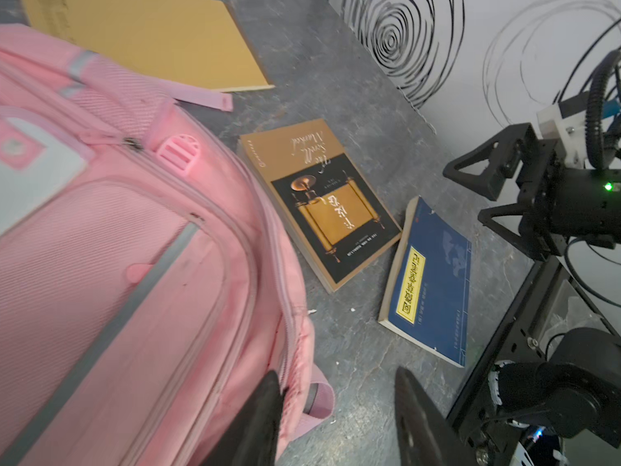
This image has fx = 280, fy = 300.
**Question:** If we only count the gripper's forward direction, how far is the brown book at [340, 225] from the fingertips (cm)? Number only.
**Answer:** 25.7

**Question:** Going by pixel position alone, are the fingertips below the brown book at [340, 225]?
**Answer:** yes

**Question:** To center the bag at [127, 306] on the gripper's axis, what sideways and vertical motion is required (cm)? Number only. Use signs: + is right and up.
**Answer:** -15.5, -5.4

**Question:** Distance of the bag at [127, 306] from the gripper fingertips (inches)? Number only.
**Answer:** 7.5

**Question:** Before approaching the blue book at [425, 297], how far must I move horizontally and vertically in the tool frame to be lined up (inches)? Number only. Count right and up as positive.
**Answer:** 4.6, -6.2

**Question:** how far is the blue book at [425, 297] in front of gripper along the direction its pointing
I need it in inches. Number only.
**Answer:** 8.8

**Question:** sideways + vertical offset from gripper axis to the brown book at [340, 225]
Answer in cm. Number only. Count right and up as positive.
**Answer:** 0.5, -7.5

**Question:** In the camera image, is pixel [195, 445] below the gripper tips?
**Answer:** yes

